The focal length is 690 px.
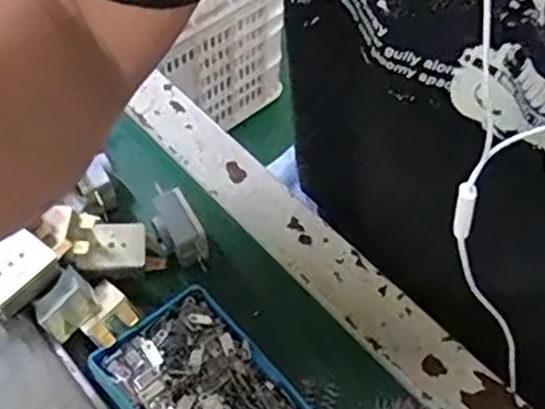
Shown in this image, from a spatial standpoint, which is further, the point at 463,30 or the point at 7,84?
the point at 463,30

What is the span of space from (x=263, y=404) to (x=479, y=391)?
11.1 cm

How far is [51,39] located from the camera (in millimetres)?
249

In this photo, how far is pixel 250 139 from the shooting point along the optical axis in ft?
4.417

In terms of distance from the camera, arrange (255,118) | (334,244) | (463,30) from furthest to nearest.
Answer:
(255,118)
(334,244)
(463,30)

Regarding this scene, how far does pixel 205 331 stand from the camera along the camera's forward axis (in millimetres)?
348

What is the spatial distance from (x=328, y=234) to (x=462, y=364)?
0.102 meters

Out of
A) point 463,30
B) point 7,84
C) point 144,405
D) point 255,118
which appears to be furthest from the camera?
point 255,118

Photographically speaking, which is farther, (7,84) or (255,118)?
(255,118)

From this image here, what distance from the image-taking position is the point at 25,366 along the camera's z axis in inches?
12.84

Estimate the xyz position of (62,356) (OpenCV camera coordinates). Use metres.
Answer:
(-0.104, 0.075, 0.337)

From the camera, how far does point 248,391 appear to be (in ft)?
1.102

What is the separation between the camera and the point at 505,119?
293mm

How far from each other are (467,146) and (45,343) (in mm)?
235

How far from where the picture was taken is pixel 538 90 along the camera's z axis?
259 mm

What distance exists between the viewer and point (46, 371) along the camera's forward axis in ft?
1.066

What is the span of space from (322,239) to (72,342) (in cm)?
15.2

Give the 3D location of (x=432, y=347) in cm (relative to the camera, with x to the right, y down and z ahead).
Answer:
(8.5, 7.6, 36.6)

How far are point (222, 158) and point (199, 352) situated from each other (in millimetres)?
140

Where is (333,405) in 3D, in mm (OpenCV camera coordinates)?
(31, 101, 347)

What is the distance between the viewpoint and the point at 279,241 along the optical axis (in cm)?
40.5

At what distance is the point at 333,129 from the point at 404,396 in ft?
0.470

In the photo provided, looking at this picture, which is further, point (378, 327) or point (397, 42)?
point (378, 327)
